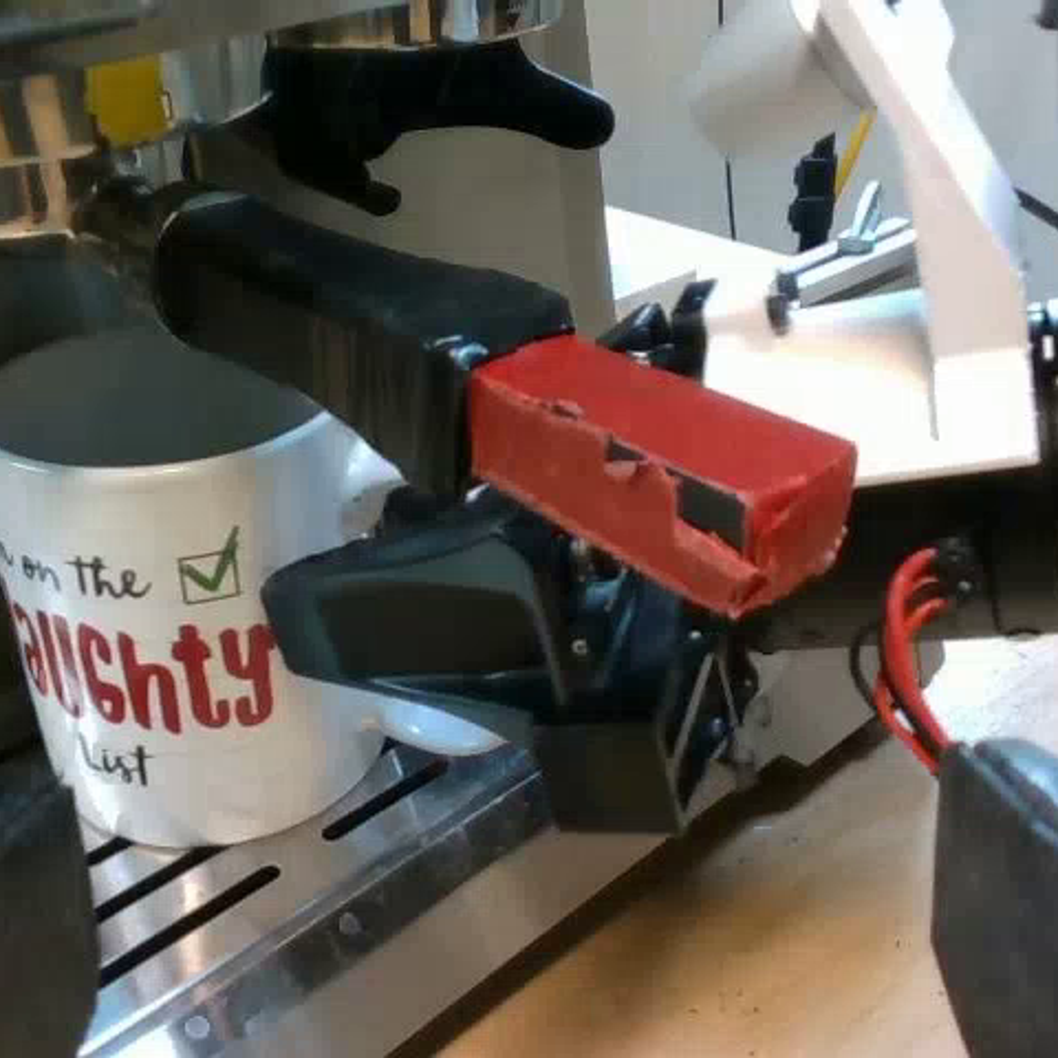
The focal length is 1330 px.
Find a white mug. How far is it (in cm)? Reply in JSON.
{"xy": [148, 474], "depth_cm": 26.1}
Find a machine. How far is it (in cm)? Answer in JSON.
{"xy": [45, 122], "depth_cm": 20.0}
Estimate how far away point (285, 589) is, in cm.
25.4
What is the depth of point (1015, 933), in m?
0.10
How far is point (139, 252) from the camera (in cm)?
22.8
